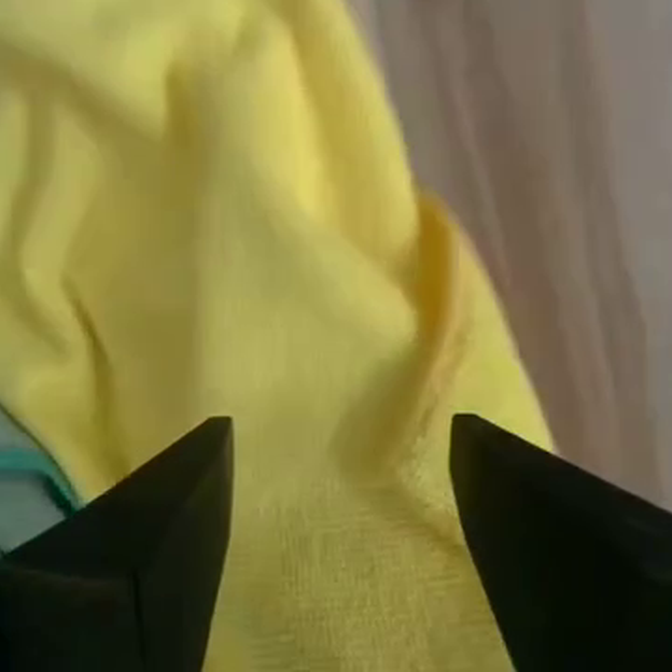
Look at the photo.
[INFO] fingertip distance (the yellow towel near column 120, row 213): 9.9 cm
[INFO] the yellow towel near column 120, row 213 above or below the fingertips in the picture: above
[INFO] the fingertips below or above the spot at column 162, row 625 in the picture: above
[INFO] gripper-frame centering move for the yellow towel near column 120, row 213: left 5.8 cm / up 2.9 cm
